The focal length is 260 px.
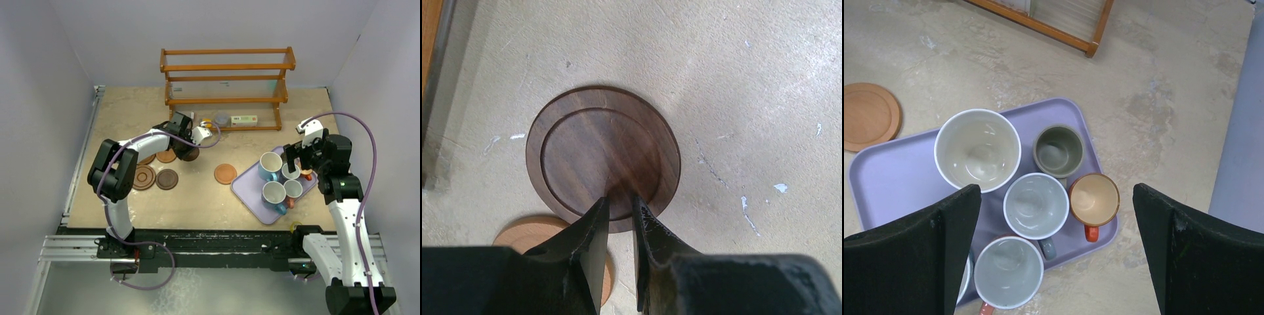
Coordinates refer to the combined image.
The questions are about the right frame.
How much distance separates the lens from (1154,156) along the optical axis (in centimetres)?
40.4

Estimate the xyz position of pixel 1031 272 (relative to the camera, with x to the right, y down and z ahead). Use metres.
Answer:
(-0.030, 0.124, 0.285)

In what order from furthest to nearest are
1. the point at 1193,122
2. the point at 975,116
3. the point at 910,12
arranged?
the point at 1193,122 → the point at 910,12 → the point at 975,116

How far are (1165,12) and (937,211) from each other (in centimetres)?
50.7

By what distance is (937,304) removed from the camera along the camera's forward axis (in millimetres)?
97

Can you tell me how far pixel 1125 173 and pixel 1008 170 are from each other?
0.190 metres

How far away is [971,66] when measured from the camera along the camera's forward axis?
1.200 ft

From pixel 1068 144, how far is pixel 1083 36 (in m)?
0.186

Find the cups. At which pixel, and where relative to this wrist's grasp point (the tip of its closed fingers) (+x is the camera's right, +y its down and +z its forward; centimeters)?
(977, 149), offset (-9.7, -2.9, 16.3)

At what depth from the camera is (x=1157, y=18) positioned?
44.3cm

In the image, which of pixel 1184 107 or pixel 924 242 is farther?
pixel 1184 107

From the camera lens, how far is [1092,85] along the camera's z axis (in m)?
0.399

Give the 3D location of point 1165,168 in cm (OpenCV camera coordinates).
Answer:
(17.0, 1.2, 40.5)

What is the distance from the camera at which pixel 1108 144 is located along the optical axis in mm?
391

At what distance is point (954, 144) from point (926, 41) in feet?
0.625

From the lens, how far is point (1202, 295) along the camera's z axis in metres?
0.079

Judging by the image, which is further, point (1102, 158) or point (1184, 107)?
point (1184, 107)

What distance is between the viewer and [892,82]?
1.117 ft
